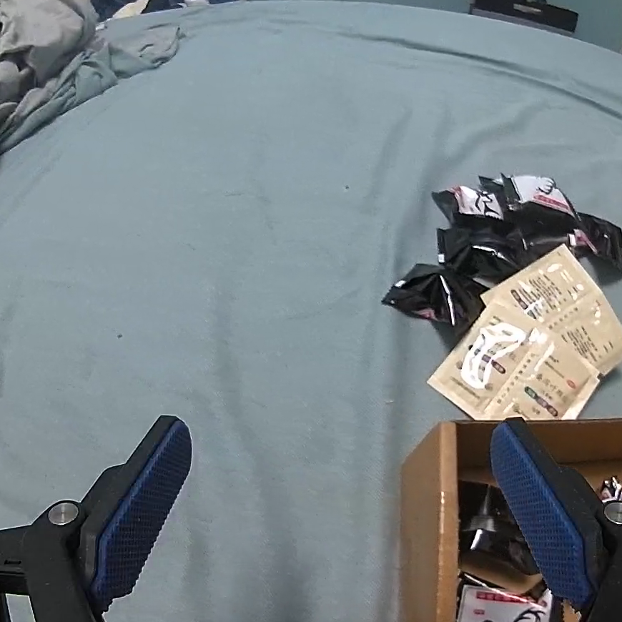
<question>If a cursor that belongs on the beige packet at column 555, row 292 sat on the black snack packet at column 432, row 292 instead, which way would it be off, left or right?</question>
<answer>left</answer>
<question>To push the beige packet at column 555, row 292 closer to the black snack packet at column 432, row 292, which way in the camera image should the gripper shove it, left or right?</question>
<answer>left</answer>
